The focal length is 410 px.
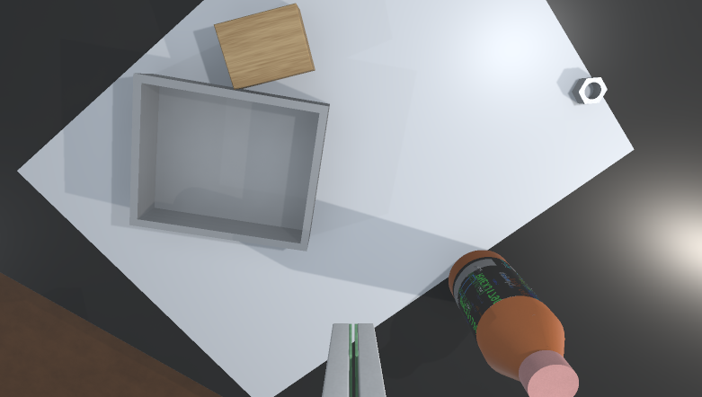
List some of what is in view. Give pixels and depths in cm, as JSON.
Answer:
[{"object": "bottle", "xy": [513, 327], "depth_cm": 26.5}, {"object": "nut", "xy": [596, 93], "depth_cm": 32.1}, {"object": "tray", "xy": [225, 161], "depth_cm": 33.3}, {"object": "block", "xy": [265, 47], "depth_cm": 28.5}]

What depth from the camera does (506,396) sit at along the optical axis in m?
0.41

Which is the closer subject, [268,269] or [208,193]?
[208,193]

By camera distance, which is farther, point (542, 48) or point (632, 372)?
point (632, 372)

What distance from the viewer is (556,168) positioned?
343 mm

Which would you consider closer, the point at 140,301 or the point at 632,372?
the point at 140,301

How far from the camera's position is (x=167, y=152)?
0.33 m

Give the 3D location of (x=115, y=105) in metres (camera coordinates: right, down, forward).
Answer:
(-0.185, -0.073, 0.322)

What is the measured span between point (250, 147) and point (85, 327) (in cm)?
127.9

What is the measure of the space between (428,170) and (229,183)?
0.541 feet

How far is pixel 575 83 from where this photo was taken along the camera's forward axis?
324 mm

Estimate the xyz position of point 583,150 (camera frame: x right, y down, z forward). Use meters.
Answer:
(0.192, -0.040, 0.339)

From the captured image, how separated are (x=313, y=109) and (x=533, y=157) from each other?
0.19m

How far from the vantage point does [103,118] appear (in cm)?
32.5

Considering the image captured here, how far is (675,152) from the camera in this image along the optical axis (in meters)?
0.34

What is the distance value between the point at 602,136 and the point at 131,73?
37.9cm

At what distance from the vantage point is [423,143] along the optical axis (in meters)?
0.34

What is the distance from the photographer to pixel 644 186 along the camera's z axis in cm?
35.0
